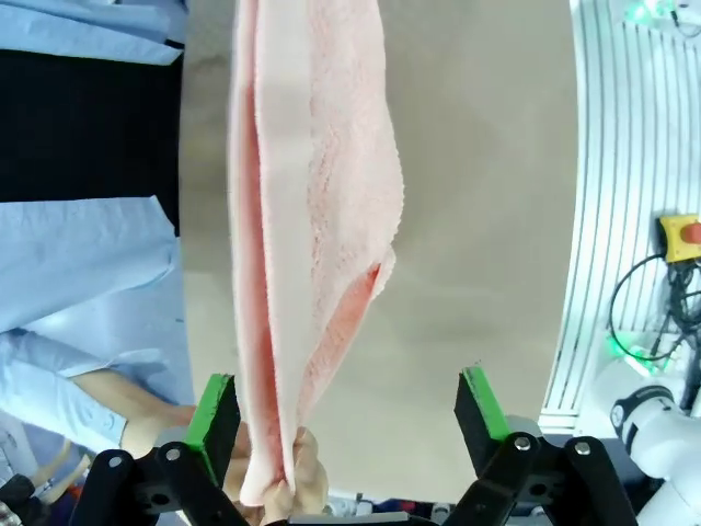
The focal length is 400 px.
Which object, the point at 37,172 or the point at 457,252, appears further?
the point at 457,252

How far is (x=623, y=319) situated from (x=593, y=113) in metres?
0.382

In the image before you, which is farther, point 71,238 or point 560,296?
point 560,296

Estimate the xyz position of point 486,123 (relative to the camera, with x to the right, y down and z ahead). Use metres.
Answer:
(0.182, -0.193, 0.479)

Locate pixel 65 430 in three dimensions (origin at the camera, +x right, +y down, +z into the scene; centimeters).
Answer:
(-31.8, 18.0, 33.8)

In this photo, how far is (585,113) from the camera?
567 mm

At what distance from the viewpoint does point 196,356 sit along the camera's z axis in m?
0.650

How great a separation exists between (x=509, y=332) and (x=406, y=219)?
0.218 meters

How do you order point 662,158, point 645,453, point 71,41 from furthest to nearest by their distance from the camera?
point 662,158 → point 645,453 → point 71,41

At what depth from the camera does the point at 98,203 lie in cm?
45.2

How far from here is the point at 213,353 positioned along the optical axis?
642 millimetres

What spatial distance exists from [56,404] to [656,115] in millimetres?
1010

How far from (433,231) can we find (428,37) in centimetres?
27.0

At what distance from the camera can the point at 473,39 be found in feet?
1.500

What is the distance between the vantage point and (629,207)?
22.94 inches

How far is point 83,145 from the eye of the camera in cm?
41.9

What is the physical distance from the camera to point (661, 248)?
0.580 meters

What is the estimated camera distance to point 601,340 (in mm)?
638

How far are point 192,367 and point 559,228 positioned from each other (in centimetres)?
63.4

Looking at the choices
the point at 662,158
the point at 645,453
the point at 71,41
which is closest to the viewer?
the point at 71,41

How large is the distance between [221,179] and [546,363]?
0.560 meters

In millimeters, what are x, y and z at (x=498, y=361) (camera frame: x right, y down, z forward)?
(219, 134, 542)

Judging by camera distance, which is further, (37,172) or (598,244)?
(598,244)
